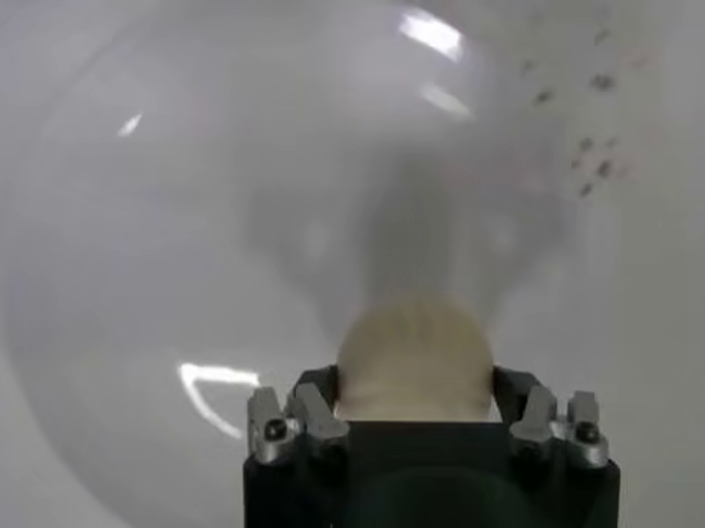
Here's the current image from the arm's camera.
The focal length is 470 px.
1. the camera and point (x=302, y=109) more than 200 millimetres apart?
yes
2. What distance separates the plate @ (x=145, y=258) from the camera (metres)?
0.279 metres
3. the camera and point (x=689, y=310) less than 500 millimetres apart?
yes
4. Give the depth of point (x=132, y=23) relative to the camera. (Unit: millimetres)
280 millimetres
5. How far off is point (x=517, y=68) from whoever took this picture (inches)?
11.2 inches
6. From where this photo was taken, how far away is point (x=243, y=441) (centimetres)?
28.1 centimetres
